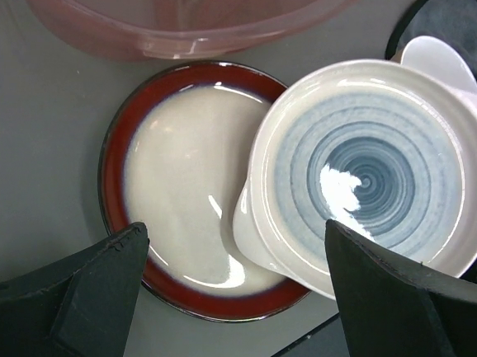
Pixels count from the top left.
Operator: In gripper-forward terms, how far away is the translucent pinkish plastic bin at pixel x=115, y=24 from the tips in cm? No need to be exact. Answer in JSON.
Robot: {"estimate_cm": 7}
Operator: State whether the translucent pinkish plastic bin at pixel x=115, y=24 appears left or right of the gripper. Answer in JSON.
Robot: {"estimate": "left"}
